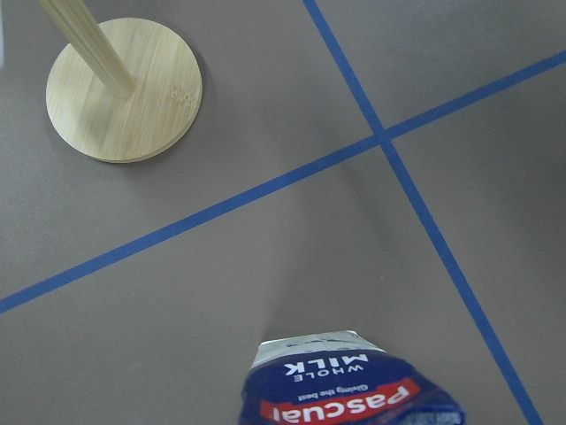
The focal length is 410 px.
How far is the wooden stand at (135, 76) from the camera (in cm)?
33.9
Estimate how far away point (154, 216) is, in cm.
33.0
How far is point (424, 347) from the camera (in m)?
0.31
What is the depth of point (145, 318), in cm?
31.4
